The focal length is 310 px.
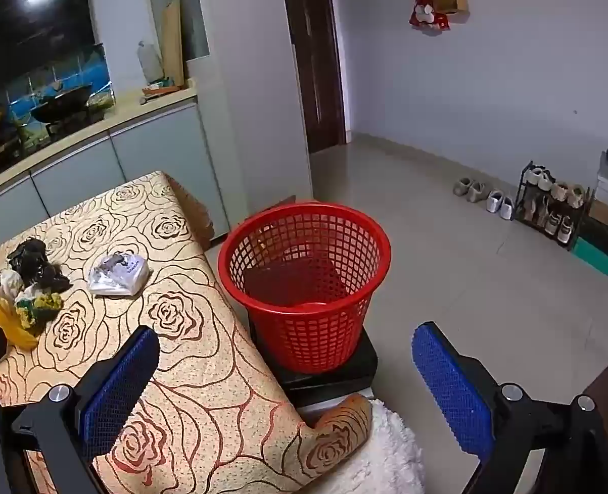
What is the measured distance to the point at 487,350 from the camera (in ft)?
2.933

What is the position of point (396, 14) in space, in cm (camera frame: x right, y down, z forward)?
(63.1, -150.5, 155.0)

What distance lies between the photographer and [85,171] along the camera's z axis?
3.136 feet

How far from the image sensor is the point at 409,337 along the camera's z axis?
0.999 meters

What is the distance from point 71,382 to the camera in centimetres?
22.3

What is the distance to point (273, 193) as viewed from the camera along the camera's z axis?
4.116ft

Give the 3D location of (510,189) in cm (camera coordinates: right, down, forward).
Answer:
(125.2, -33.6, 155.5)

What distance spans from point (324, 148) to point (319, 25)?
100.8cm

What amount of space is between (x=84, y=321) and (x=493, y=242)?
1.571 meters

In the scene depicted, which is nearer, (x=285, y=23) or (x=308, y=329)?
(x=308, y=329)

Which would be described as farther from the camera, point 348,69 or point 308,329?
point 348,69

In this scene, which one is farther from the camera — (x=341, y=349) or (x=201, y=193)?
(x=201, y=193)

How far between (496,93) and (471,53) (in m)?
0.274

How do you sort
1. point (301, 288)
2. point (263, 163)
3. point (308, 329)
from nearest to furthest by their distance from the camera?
point (308, 329)
point (301, 288)
point (263, 163)

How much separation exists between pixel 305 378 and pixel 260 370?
211 mm

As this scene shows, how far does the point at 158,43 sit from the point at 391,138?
1.731m

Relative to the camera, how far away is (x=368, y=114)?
89.08 inches

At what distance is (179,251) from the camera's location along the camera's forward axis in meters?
0.382

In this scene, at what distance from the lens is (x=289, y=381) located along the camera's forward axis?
0.426 m

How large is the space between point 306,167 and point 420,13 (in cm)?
122.8

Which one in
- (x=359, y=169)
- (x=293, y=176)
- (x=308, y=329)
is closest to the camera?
(x=308, y=329)

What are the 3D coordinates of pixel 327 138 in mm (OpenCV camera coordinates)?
(199, -880, 2415)

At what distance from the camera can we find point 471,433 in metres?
0.064
